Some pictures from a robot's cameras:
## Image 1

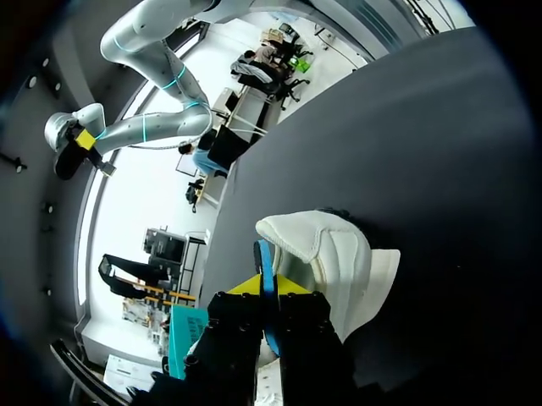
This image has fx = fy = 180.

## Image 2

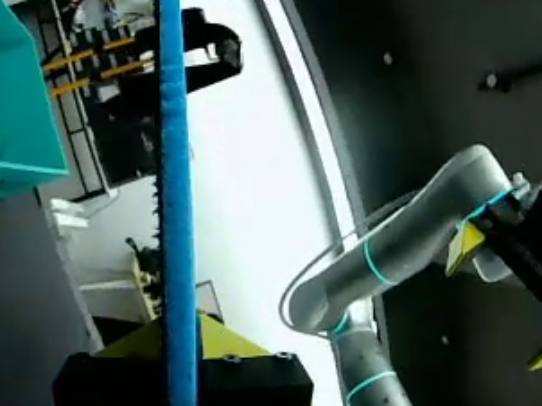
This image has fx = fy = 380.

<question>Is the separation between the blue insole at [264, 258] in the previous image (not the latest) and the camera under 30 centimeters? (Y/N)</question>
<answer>Y</answer>
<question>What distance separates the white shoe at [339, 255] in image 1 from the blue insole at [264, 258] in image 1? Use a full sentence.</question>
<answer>The vector from the white shoe at [339, 255] in image 1 to the blue insole at [264, 258] in image 1 has a length of 5 centimeters.</answer>
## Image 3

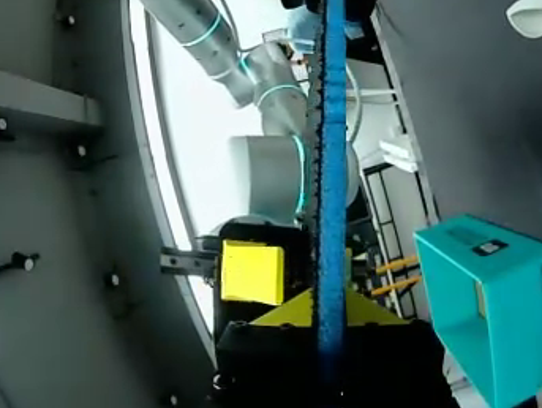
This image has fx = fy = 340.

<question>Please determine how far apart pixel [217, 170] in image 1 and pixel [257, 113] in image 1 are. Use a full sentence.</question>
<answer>The segment joining pixel [217, 170] in image 1 and pixel [257, 113] in image 1 has a length of 207 centimeters.</answer>
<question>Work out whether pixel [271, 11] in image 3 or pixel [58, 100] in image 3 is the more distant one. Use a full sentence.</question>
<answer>Comparing pixel [58, 100] in image 3 and pixel [271, 11] in image 3, the more distant object is pixel [271, 11] in image 3.</answer>
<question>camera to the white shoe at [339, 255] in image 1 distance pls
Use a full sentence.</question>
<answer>The estimated depth of the white shoe at [339, 255] in image 1 from the camera is 11 centimeters.</answer>
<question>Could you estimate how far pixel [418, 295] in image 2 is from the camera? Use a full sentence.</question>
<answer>Pixel [418, 295] in image 2 appears at a camera distance of 357 centimeters.</answer>
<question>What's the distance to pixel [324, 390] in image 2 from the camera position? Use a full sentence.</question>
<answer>In camera coordinates, pixel [324, 390] in image 2 has a depth of 364 centimeters.</answer>
